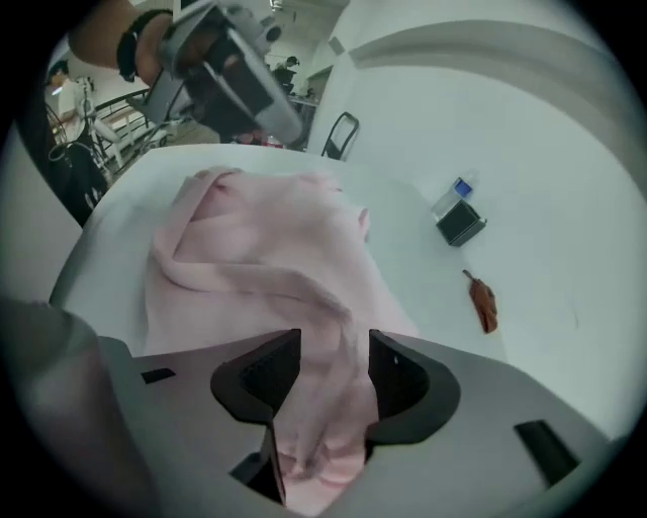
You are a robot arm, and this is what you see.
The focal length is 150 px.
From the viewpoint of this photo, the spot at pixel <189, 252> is 14.5cm away.
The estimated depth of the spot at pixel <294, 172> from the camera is 33.9cm.
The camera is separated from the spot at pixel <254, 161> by 31.9cm.
